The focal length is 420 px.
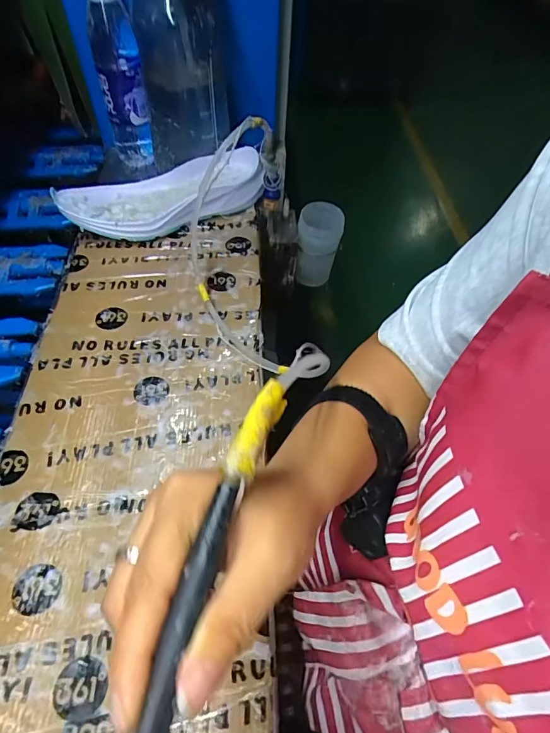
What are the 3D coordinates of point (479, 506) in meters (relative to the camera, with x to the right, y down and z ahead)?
(0.090, 0.062, 0.187)

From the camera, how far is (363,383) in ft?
0.980

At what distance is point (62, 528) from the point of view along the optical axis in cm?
33.8

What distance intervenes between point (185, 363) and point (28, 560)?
0.215 meters

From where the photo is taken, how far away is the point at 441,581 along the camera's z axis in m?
0.197

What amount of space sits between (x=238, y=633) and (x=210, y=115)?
23.93 inches

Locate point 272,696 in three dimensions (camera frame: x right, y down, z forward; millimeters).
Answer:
(-1, 220, 283)

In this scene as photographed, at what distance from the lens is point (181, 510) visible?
16.4 centimetres

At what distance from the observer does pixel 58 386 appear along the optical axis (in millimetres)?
416

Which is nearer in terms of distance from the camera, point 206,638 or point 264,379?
point 206,638

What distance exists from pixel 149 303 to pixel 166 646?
401 mm

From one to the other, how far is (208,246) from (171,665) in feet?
1.602

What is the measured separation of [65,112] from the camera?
75.5 cm

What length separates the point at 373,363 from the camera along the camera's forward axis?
0.314 meters

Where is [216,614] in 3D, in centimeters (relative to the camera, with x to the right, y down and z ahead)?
(-2.1, 8.8, 15.0)

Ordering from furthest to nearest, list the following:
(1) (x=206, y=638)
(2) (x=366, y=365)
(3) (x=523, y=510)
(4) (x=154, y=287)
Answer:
(4) (x=154, y=287) > (2) (x=366, y=365) > (3) (x=523, y=510) > (1) (x=206, y=638)

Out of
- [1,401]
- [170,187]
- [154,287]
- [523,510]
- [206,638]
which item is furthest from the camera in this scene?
[1,401]

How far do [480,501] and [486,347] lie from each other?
7.6 centimetres

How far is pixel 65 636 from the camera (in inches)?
11.66

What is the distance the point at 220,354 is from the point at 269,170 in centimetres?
29.9

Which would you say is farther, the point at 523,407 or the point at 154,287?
the point at 154,287

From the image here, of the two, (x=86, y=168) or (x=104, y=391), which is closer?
(x=104, y=391)

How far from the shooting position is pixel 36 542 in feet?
1.087
